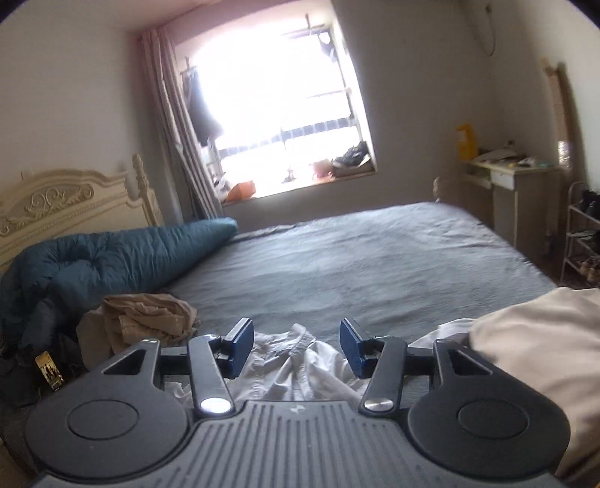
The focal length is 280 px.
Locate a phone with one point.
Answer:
(48, 370)

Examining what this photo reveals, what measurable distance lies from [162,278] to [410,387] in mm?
1139

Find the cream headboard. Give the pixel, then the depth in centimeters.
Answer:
(75,203), 124.6 centimeters

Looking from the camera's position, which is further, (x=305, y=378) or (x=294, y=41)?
(x=294, y=41)

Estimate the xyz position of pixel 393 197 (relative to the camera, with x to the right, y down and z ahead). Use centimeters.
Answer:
(76.9, -49.4, 215.2)

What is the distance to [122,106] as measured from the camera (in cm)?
167.0

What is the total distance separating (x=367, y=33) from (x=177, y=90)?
1675 mm

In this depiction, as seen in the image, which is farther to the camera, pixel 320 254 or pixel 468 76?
pixel 468 76

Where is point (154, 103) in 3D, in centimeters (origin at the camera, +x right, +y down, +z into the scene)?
(-125.6, -136.1, 196.1)

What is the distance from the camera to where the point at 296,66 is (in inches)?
93.64

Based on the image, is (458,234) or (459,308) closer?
(459,308)

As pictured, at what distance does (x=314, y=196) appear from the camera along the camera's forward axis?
2283 millimetres

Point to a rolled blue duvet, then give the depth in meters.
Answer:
(113, 255), 1.075 meters

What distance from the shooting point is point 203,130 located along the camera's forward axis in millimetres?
2351

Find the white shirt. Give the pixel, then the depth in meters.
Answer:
(300, 360), 0.610 meters

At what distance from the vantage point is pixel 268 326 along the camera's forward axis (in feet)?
2.586

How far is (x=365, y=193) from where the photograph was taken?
219.3 cm

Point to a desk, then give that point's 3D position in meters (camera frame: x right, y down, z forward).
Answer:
(514, 187), at (1.251, -0.410, 1.234)

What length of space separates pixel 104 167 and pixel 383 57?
7.232 feet

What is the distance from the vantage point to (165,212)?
2.113 m

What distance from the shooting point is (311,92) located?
8.296ft

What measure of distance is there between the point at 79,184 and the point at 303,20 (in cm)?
235.5
